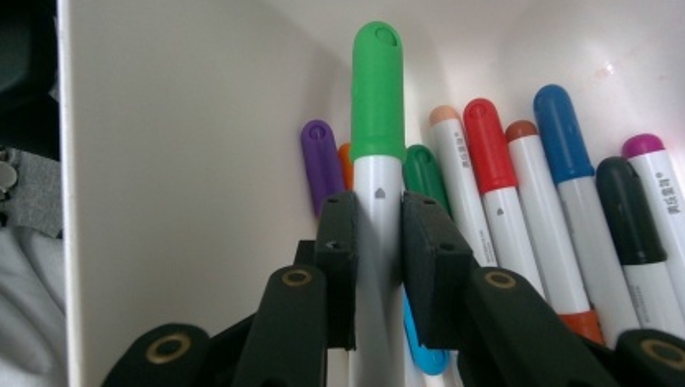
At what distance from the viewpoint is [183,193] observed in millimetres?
85

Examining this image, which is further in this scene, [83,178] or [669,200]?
[669,200]

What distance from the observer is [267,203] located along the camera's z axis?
0.126 meters

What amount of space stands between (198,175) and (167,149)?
0.011 metres

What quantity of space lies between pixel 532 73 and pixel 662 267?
0.102 meters

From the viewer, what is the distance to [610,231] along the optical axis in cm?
15.3

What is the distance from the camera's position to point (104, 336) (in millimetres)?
58

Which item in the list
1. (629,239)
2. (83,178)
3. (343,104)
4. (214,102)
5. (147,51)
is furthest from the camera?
(343,104)

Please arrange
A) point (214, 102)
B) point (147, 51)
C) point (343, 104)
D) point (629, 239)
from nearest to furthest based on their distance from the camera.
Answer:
point (147, 51) < point (214, 102) < point (629, 239) < point (343, 104)

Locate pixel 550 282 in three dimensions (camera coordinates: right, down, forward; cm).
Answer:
(9.1, 3.9, 15.5)

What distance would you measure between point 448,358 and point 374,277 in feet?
0.329

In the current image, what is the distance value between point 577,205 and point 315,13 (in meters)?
0.137

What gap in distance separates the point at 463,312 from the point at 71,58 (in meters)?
0.088

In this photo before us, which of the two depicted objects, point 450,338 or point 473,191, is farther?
point 473,191

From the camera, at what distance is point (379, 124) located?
0.351 feet

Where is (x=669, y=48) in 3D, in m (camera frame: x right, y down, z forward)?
(0.137, -0.061, 0.150)

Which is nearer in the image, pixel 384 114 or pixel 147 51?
pixel 147 51

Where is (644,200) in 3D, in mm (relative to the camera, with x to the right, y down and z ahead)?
(128, 3, 150)

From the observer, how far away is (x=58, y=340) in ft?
0.942

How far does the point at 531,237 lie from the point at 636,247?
3.9 cm

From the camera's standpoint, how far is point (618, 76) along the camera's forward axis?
0.168 metres

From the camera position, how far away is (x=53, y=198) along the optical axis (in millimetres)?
1102

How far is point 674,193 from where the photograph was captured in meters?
0.149
